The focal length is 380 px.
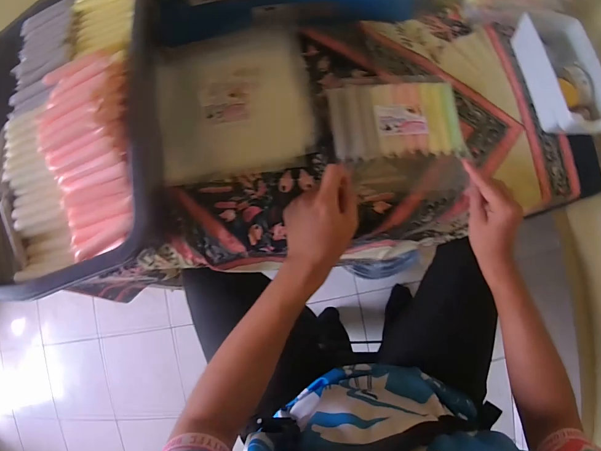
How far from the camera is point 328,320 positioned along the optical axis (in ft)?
3.315

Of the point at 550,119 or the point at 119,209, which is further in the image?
the point at 550,119

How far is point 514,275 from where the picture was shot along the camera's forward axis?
1.360ft

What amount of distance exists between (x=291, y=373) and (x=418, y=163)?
19.01 inches

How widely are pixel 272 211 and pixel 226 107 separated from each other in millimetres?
172

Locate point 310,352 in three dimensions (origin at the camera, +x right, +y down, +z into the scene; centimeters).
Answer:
(2.3, 29.0, 83.6)

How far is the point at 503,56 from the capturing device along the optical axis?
20.58 inches

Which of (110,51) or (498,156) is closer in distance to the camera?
(110,51)

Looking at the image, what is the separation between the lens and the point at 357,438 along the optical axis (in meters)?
0.327

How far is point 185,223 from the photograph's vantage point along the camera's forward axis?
49.7cm

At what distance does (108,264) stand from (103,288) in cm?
33.1

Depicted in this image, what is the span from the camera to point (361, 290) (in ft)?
3.787

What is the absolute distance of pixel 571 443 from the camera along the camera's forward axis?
28.3 cm

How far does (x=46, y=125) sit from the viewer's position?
377 mm

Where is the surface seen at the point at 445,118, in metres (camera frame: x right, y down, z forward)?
(0.195, -0.148, 0.475)

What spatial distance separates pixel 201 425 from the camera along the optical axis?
1.203 ft

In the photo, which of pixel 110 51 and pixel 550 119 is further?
pixel 550 119

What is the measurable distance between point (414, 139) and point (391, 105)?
5.6cm

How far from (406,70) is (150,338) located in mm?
1122

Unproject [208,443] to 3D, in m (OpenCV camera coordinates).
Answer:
(-0.098, 0.227, 0.342)

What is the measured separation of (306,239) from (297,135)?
16.2 cm
